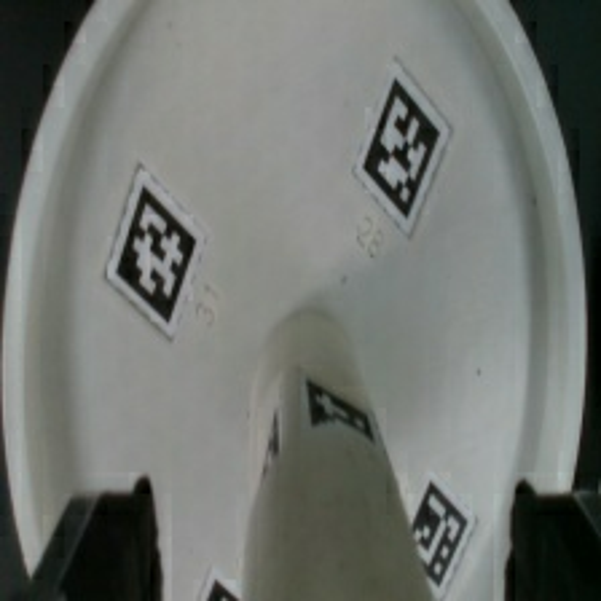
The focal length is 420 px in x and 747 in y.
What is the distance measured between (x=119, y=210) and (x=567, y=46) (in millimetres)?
159

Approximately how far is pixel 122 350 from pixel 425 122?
116 mm

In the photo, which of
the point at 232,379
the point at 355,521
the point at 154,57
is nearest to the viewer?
the point at 355,521

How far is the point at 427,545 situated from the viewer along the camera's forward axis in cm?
17.6

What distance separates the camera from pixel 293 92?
145mm

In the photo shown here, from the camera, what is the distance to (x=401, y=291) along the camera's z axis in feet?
0.522

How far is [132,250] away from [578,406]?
0.175 m

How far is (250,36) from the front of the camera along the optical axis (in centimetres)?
14.1

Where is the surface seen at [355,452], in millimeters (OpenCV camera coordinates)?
(12, 21, 100)

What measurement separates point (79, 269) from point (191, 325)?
0.124 ft

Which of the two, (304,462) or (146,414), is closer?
(304,462)

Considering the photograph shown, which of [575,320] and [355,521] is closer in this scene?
[355,521]

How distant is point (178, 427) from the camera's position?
15.8 centimetres

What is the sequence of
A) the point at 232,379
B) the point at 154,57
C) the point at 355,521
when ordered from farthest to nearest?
the point at 232,379, the point at 154,57, the point at 355,521

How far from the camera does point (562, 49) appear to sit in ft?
0.495

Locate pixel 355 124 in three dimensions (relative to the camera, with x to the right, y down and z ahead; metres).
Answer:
(0.018, -0.034, 0.149)

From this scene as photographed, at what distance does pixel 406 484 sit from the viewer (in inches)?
6.70

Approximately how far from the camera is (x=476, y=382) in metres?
0.167

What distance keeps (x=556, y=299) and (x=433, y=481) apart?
62 mm

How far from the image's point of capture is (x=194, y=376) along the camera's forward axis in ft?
0.513

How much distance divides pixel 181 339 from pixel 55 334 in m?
0.041

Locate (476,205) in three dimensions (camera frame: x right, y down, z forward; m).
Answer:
(0.063, -0.019, 0.157)

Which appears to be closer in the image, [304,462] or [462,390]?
[304,462]
